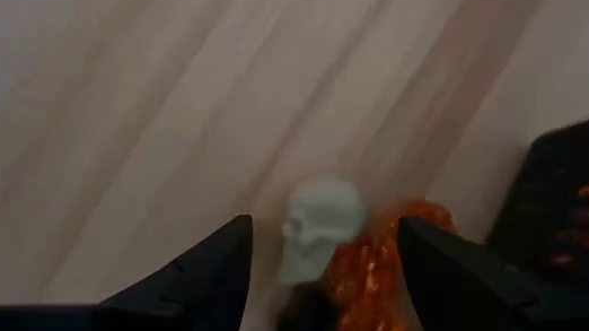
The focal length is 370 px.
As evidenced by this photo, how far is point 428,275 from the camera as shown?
88 millimetres

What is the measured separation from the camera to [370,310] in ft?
0.37

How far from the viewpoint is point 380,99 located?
0.399 ft

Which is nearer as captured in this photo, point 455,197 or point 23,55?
point 23,55

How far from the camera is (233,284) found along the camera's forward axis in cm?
8.1

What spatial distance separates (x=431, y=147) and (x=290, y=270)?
65 millimetres

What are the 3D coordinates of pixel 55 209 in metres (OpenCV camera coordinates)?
(-0.065, 0.012, 0.100)

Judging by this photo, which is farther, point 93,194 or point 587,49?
point 587,49

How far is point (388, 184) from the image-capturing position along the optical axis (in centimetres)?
12.3

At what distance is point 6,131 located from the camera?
0.318 ft

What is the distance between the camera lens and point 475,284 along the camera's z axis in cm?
6.9

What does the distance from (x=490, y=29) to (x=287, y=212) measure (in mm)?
98

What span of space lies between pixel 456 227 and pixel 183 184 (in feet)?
0.31

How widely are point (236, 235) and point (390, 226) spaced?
0.06 meters

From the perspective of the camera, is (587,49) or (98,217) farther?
(587,49)

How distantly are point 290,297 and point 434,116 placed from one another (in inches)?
3.08

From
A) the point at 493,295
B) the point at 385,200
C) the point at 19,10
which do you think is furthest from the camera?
the point at 385,200

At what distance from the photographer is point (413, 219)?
101 mm

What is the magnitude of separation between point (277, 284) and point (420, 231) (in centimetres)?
4.8

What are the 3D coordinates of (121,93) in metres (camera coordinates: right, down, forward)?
(-0.048, -0.020, 0.103)

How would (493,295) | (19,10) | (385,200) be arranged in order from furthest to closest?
1. (385,200)
2. (19,10)
3. (493,295)

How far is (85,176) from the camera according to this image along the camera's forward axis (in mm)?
102

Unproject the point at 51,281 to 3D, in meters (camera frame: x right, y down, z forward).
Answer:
(-0.067, 0.032, 0.100)
